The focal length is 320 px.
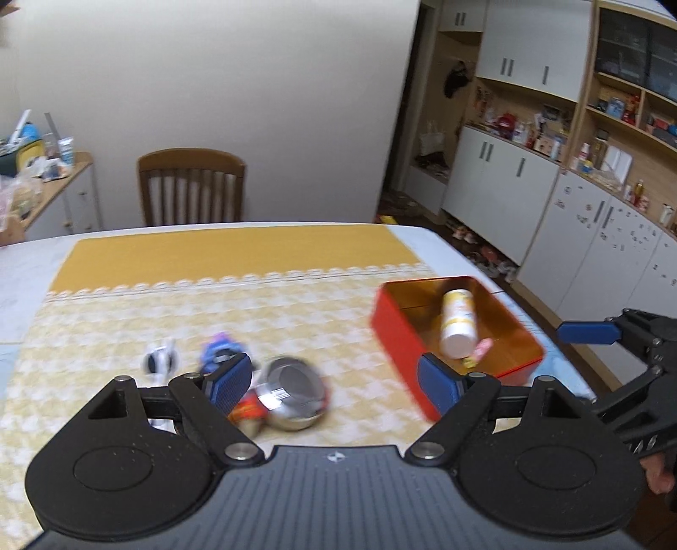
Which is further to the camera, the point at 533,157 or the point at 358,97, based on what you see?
the point at 533,157

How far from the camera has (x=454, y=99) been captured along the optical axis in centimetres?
259.0

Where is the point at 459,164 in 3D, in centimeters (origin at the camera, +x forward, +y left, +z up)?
(239.0, -104.3, 99.0)

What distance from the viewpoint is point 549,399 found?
0.248ft

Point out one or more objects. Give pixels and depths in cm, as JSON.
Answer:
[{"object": "round silver tin", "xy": [292, 391], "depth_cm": 28.2}, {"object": "blue toy", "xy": [218, 351], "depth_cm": 29.1}, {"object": "red tin box", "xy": [402, 351], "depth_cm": 34.8}, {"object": "wooden chair", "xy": [191, 186], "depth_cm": 107.5}]

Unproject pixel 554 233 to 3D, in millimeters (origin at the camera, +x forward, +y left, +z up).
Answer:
(1681, -1416, 317)

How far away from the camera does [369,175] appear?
139.4 centimetres

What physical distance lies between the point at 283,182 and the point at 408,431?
1.153 metres

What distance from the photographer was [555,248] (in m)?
1.684

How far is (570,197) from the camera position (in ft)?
5.006

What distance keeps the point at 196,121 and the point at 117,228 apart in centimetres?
54.2

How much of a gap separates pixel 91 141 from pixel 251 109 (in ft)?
2.092

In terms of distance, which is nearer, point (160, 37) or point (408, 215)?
point (160, 37)

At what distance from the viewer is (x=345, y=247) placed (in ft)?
1.942

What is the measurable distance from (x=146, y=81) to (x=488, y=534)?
50.15 inches

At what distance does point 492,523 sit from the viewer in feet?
0.122

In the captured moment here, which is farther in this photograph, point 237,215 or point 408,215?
point 408,215

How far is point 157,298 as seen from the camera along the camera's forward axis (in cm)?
39.5
